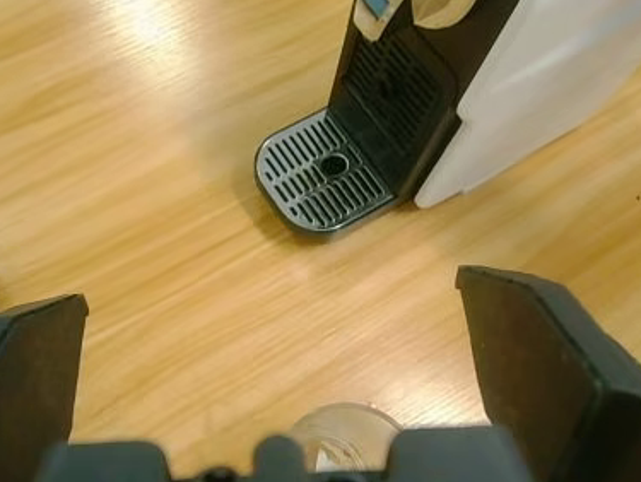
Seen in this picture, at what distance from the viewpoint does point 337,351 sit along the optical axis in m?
0.333

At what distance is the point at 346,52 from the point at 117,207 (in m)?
0.179

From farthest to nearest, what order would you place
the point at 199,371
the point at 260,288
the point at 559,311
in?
the point at 260,288, the point at 199,371, the point at 559,311

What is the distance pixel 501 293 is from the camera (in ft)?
0.351

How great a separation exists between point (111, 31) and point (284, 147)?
0.178 meters

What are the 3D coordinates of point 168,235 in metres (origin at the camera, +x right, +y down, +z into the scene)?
(-0.105, -0.005, 0.348)

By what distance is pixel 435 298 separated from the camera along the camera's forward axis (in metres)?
0.363

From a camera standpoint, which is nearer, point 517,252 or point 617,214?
point 517,252

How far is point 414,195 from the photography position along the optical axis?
379mm

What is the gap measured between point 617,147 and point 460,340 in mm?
221

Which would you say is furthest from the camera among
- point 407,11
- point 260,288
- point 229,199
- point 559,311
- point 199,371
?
point 229,199

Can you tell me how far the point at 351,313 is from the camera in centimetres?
34.6

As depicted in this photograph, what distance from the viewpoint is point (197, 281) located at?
1.105ft

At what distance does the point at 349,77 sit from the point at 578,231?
0.686 ft

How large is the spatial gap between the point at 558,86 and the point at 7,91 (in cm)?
36.9

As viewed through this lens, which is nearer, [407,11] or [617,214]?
[407,11]

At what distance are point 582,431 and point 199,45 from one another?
41.4cm

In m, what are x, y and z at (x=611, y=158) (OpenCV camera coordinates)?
(0.228, -0.062, 0.446)

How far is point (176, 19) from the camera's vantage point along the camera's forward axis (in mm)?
432

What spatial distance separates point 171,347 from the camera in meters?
0.313

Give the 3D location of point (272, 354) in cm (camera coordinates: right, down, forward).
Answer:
(-3.1, 7.3, 32.3)

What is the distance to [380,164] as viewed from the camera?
36.2 cm

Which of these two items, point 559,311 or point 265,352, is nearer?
point 559,311
